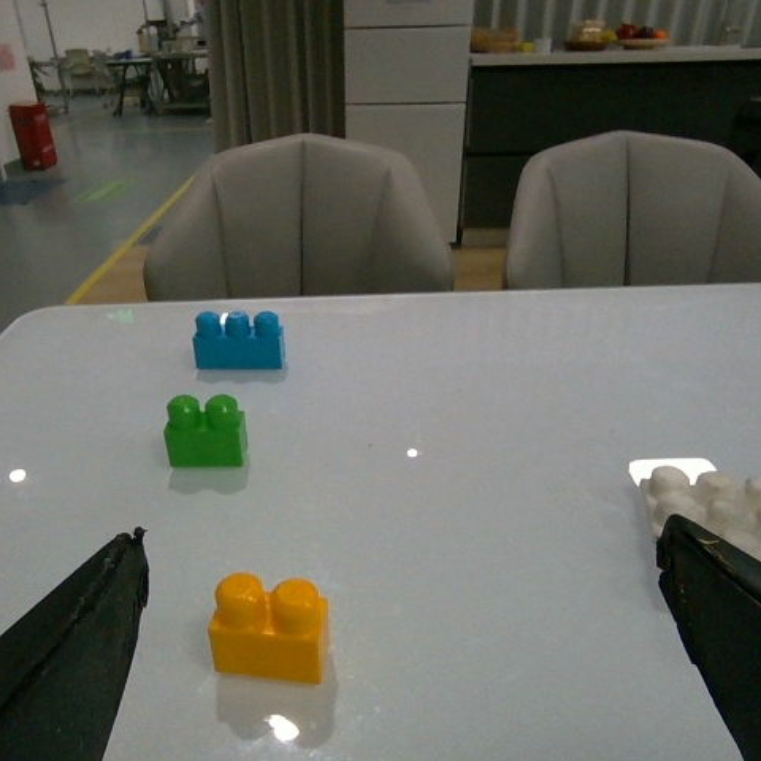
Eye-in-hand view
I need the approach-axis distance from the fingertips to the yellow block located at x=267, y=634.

~15.8 cm

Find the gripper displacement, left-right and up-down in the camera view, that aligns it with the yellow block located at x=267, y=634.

Left 4.3 cm, down 22.4 cm

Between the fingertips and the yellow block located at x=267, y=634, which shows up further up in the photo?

The fingertips

